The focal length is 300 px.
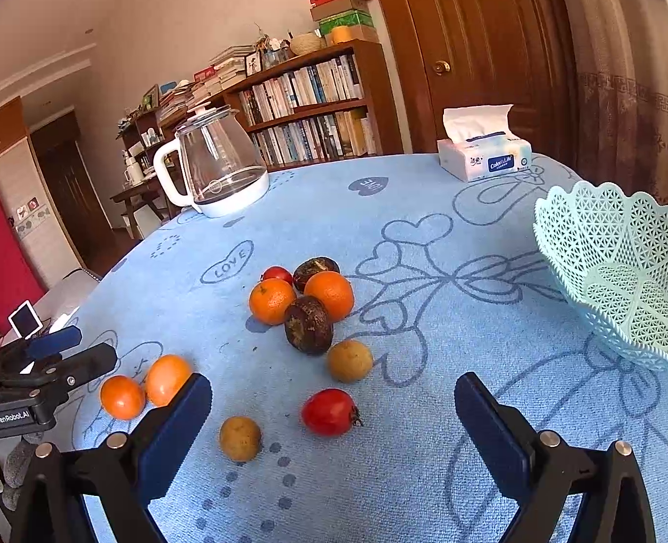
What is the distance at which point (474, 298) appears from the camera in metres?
0.213

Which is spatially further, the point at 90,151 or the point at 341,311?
the point at 90,151

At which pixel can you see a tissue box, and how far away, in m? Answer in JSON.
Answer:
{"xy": [483, 154], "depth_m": 0.364}

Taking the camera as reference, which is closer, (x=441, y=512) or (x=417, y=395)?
(x=441, y=512)

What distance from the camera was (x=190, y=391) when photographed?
88mm

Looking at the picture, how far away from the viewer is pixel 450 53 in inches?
37.85

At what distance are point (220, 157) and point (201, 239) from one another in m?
0.161

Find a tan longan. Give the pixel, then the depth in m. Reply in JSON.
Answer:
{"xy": [239, 437], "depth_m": 0.144}

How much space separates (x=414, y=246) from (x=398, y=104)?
1227mm

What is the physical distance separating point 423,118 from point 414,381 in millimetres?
1349

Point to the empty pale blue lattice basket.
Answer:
(638, 274)

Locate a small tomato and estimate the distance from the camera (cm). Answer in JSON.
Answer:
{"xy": [278, 274], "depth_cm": 27.0}

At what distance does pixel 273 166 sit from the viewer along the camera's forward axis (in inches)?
62.86

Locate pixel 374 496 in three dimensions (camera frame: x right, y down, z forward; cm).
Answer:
(2.1, 11.1, 11.8)

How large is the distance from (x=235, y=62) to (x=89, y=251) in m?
4.083

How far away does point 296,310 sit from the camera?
0.202m

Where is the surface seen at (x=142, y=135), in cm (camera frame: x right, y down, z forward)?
(-171.1, -126.4, 211.6)

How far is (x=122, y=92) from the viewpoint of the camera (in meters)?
2.133

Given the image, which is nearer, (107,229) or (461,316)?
(461,316)

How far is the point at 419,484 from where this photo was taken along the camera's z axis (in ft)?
0.387

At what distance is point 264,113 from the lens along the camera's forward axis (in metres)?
1.421

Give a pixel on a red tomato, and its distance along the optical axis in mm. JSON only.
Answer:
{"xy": [330, 412], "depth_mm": 145}
